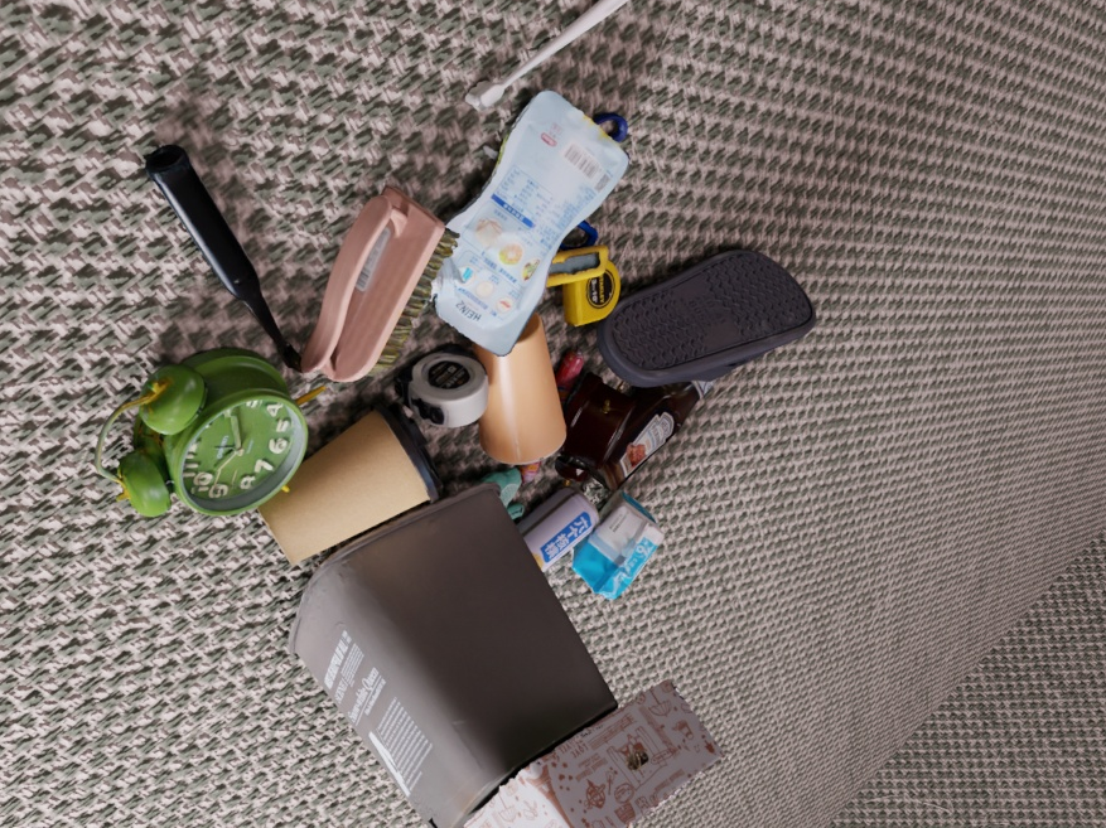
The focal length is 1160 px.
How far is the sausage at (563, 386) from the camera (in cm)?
109.0
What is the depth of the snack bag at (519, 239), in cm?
89.3
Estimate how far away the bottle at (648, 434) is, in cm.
118.8
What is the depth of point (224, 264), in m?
0.759
